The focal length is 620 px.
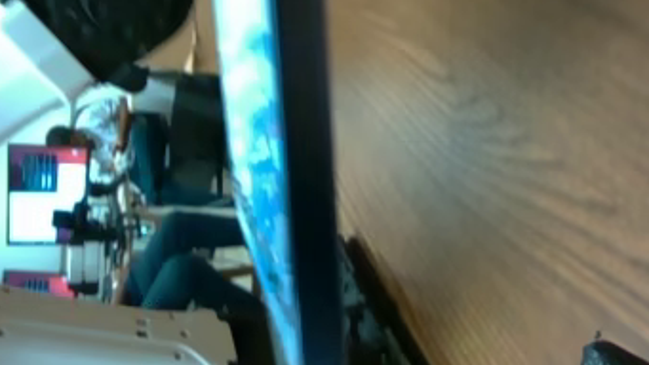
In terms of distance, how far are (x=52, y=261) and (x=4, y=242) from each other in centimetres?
29.8

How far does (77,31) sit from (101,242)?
344.1cm

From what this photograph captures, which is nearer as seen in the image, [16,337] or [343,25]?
[16,337]

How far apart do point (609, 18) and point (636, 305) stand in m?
0.154

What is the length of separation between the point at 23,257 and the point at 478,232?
368.7cm

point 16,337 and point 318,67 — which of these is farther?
point 16,337

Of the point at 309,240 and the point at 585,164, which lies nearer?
the point at 309,240

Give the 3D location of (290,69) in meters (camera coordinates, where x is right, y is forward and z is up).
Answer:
(-0.004, 0.076, 0.014)

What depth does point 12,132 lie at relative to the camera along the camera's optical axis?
258mm

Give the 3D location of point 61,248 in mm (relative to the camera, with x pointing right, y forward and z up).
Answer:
(-1518, 3484, -380)

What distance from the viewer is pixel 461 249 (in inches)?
18.21

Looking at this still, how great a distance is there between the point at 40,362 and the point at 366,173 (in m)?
0.342

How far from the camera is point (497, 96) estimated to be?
1.418 ft

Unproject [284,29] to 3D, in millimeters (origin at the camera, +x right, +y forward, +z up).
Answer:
(-5, 74, 19)

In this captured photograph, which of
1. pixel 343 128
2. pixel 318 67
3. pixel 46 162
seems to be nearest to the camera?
pixel 318 67

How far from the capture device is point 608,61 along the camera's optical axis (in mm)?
348

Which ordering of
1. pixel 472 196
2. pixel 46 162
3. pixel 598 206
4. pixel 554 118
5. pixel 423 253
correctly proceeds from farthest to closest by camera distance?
pixel 46 162 → pixel 423 253 → pixel 472 196 → pixel 554 118 → pixel 598 206

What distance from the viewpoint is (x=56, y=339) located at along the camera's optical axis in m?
0.367

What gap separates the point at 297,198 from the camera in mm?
82

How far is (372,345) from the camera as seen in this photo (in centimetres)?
50.5

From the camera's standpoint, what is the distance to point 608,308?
0.346m

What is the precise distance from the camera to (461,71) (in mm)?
472

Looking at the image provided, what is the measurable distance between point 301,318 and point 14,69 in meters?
0.202
